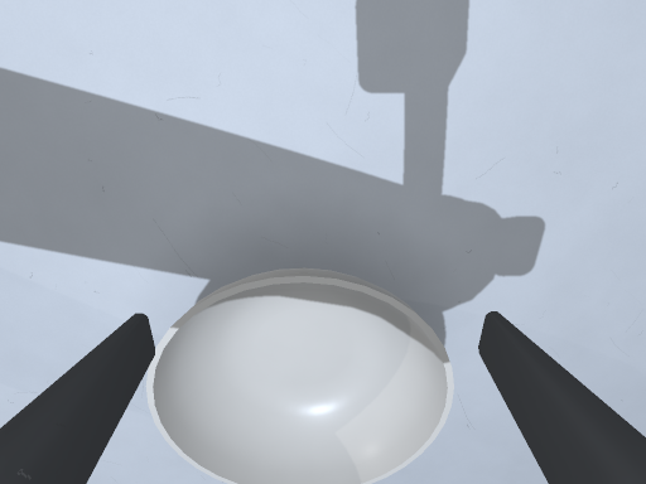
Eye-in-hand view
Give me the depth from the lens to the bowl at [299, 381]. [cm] I'd estimate 21.9 centimeters.
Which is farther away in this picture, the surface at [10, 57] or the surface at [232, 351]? The surface at [232, 351] is deeper.
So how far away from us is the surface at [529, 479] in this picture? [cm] 27.3 centimeters or so.
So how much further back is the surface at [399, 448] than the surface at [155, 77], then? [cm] The surface at [399, 448] is farther by 5.0 centimeters.
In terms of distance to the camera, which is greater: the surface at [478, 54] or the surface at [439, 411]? The surface at [439, 411] is more distant.
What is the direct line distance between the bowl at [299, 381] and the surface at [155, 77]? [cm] Estimated: 17.1 centimeters.
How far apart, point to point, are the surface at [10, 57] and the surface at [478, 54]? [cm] That's roughly 18.3 centimeters.
